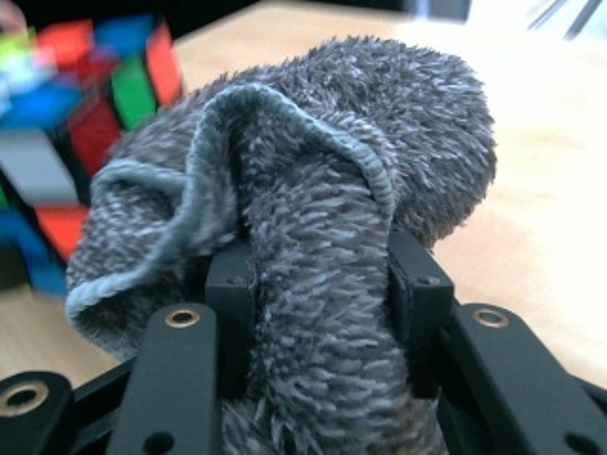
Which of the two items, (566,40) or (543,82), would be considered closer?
(543,82)

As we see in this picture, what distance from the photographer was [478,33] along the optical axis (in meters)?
0.442

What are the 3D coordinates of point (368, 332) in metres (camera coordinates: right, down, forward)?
(0.011, 0.018, 0.072)

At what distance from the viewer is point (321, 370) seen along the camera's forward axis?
0.070 metres

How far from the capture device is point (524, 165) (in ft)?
0.904

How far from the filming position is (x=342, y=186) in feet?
0.254

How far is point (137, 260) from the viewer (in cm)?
8.1

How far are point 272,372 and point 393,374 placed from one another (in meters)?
0.021

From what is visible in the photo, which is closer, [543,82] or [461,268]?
[461,268]

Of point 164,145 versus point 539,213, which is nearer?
point 164,145

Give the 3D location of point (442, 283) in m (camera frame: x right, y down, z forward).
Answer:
(0.024, 0.010, 0.072)

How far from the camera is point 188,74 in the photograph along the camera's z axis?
1.444 ft

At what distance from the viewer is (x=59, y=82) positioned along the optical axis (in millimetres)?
85

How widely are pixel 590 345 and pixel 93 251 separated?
7.85 inches

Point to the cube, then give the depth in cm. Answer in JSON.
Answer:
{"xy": [19, 143], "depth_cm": 7.4}

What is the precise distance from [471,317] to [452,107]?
0.052 m

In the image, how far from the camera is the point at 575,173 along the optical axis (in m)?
0.266

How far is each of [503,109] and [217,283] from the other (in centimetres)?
32.5
